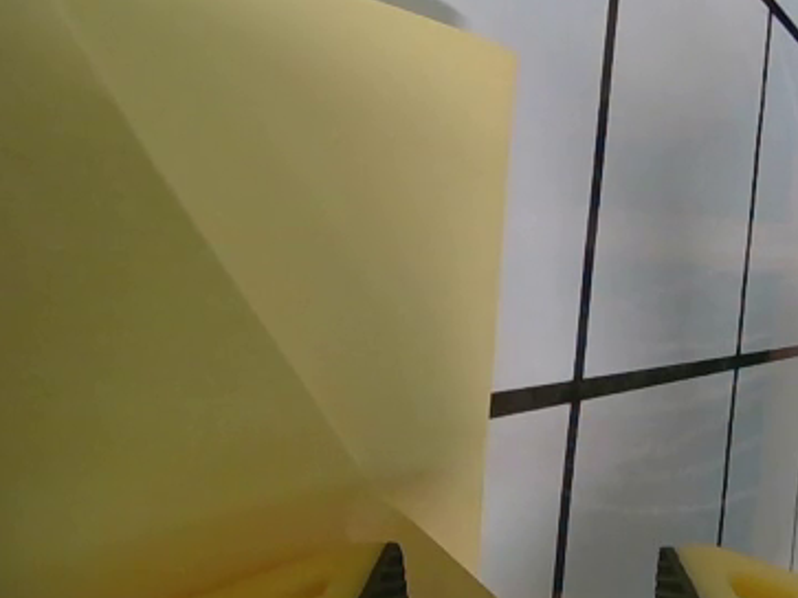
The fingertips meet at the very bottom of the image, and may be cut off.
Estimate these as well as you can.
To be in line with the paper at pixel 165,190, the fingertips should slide 3 cm to the left.
